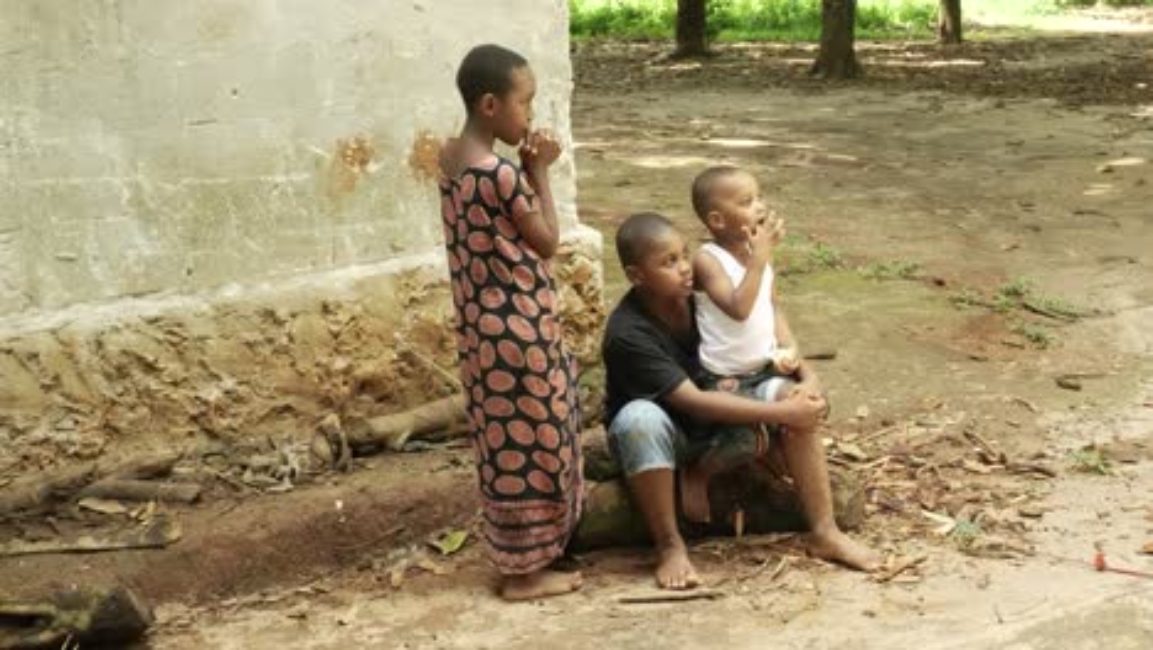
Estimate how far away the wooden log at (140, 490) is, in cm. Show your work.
Endpoints: (84, 487), (202, 493)
Actual size ≈ 35.7 cm
Size in pixels = √((202 - 84)² + (493 - 487)²) = 118 px
Focal length ≈ 1470 px
Distance = focal length · actual size / size in pixels = 1470 · 35.7 / 118 = 444.7 cm
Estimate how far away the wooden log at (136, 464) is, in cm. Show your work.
Endpoints: (101, 478), (179, 460)
Actual size ≈ 24.8 cm
Size in pixels = √((179 - 101)² + (478 - 460)²) = 80 px
Distance = focal length · actual size / size in pixels = 1470 · 24.8 / 80 = 455.7 cm
